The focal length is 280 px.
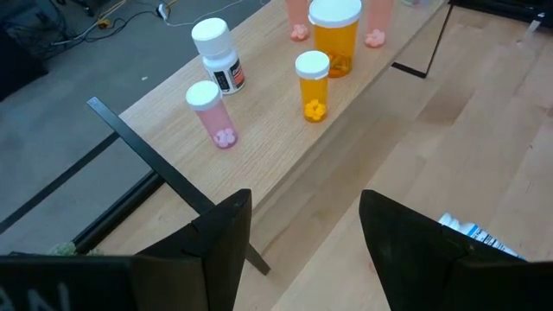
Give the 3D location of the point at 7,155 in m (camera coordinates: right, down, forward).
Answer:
(-1.543, -0.012, 1.572)

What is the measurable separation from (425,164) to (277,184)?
249mm

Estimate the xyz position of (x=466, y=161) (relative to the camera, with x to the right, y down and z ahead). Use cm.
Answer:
(25.3, 0.5, 37.6)

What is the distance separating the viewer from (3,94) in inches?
73.02

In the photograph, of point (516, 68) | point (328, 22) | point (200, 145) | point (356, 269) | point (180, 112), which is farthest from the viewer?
point (516, 68)

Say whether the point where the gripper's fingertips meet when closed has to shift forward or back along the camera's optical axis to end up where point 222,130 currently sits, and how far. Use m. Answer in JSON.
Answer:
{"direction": "forward", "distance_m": 0.138}

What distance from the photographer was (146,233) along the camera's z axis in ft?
1.264

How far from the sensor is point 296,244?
349 millimetres

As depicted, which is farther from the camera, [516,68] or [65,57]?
[65,57]

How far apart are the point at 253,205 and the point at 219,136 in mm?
69

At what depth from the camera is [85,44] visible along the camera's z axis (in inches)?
82.47

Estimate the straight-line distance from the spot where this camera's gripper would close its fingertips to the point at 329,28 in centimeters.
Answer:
18.9

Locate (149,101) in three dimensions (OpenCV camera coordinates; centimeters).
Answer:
(-14.5, -6.3, 31.1)

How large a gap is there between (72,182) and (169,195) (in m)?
1.337

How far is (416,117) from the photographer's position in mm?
426

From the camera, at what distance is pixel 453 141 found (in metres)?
0.395

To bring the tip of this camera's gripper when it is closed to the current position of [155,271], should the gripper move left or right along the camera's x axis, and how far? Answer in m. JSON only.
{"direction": "left", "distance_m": 0.031}

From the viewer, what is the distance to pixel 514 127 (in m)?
0.392

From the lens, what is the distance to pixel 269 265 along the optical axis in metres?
0.339

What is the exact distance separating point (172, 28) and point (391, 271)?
7.659 ft

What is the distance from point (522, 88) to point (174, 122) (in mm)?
507

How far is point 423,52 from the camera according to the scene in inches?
19.65

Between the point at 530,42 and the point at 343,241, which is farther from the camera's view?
the point at 530,42

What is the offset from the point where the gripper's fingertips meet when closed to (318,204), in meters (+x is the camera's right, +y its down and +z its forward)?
(0.042, 0.043, 0.264)

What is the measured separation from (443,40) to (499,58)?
0.095 metres

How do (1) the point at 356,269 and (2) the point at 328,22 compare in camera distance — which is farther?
(1) the point at 356,269

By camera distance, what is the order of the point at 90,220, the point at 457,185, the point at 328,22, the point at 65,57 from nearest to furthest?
the point at 328,22 < the point at 457,185 < the point at 90,220 < the point at 65,57
